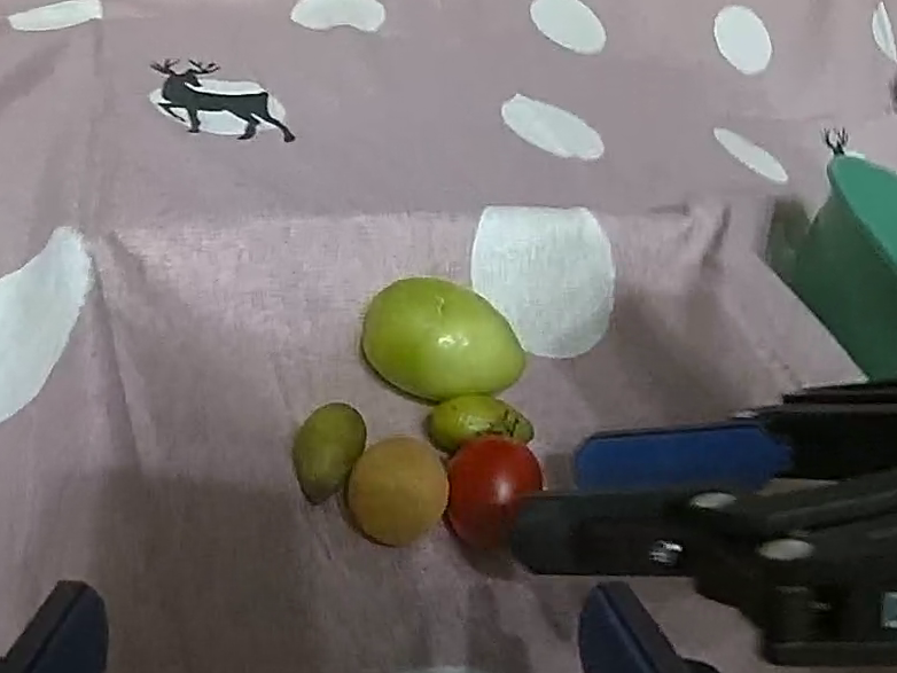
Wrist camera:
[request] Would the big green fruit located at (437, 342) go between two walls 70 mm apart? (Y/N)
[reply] Y
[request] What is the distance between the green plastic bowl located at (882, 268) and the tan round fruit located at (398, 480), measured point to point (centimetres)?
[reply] 22.9 cm
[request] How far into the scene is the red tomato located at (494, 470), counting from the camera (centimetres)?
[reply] 17.9 cm
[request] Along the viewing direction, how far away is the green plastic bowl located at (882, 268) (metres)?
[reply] 0.229 m
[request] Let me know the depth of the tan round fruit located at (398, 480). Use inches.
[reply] 6.9 in
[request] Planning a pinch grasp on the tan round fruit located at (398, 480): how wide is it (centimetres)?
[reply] 2.6 cm
